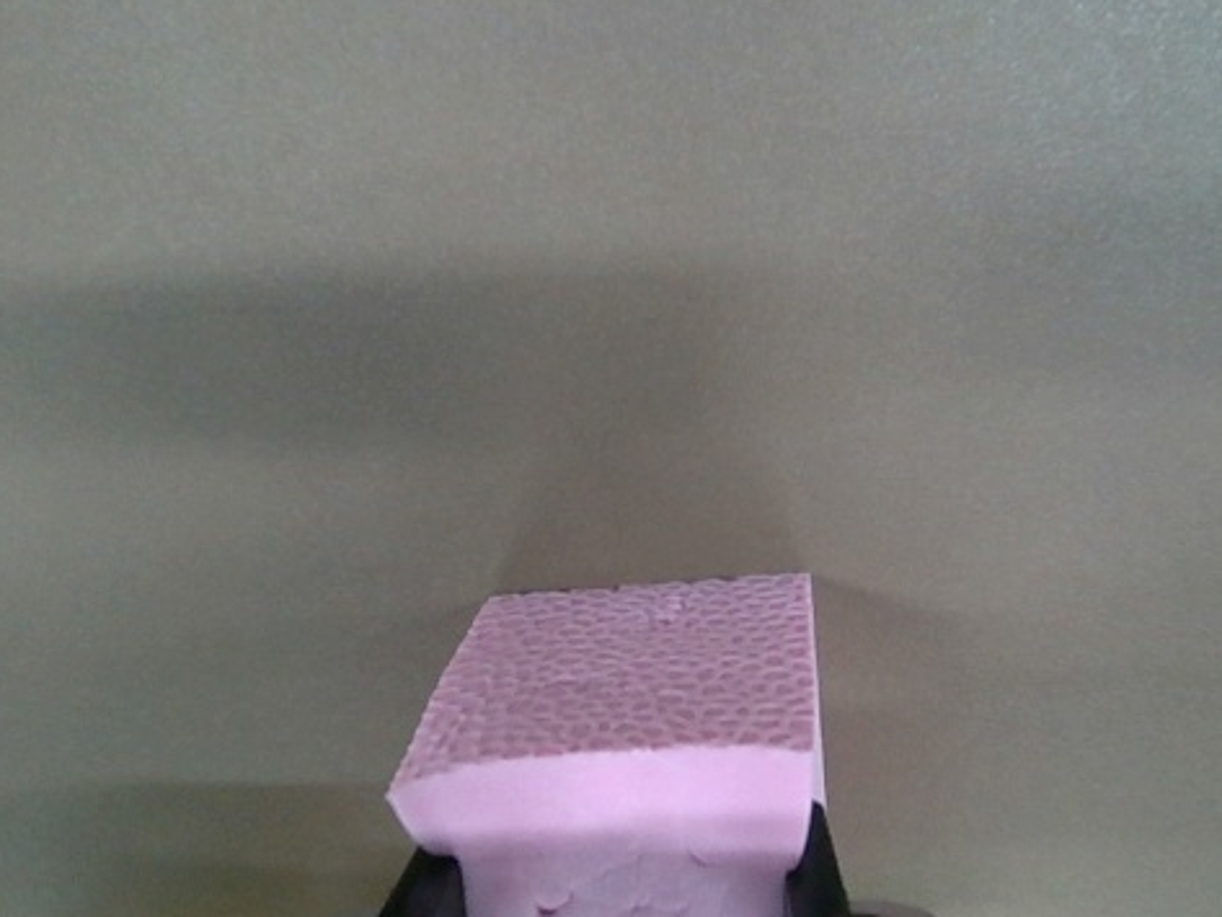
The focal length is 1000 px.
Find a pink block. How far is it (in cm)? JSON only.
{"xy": [613, 765], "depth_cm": 13.0}
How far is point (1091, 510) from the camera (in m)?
0.174
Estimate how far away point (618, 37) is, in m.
0.159
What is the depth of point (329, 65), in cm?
16.3
